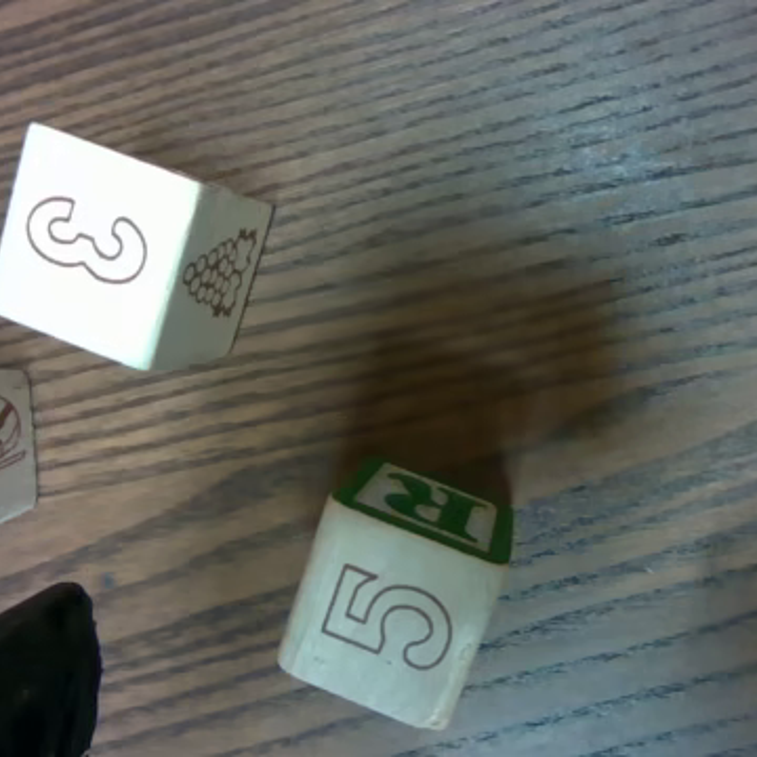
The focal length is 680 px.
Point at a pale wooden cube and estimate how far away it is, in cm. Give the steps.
Location: (133, 240)
Endpoints: (91, 350), (154, 168)
Apparent span = √((154 − 91)² + (350 − 168)²) = 193 px
Physical span ≈ 3.0 cm
Depth = focal length × physical span ÷ apparent span = 680 × 3.0 ÷ 193 = 10.6 cm
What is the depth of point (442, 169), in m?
0.12
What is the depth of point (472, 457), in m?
0.13
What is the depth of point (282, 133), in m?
0.13
